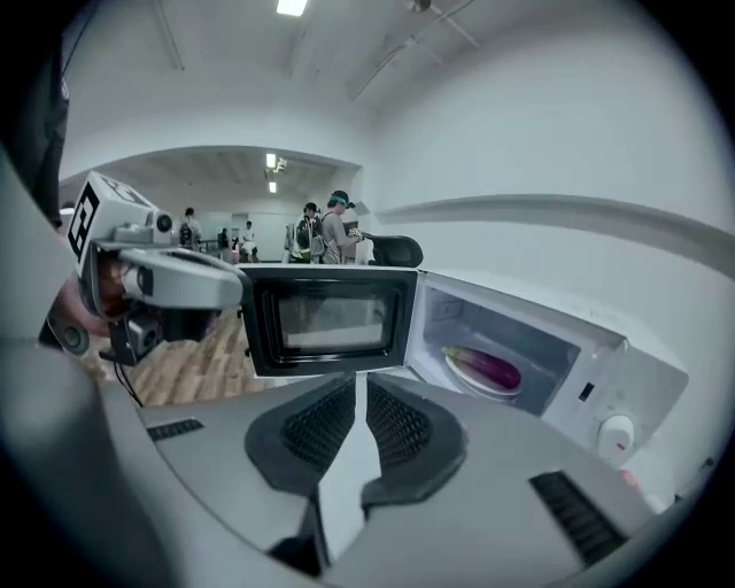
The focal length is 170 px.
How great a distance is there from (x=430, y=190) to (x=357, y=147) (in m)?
1.401

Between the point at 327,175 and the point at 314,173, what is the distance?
0.465 meters

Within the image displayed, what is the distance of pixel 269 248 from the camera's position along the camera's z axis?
175.51 inches

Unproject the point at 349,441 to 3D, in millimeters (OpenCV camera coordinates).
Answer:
(-25, 250, 228)

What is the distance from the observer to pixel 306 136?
1.706 meters

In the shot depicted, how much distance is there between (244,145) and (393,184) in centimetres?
187.4

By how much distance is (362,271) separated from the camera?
1.052ft

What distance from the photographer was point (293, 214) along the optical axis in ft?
14.747

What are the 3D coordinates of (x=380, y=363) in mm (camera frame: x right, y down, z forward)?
(37, 180, 396)

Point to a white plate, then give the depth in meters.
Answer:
[470,383], 0.285 meters

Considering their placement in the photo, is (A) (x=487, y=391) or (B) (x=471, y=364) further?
(B) (x=471, y=364)

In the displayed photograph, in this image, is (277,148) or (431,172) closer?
(431,172)

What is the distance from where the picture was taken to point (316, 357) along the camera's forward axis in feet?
1.159

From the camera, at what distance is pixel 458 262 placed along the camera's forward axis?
1.404 meters

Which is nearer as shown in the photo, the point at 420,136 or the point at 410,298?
the point at 410,298

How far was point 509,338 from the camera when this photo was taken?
1.305 feet

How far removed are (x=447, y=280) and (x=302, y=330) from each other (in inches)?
11.69

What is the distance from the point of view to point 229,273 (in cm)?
10.6
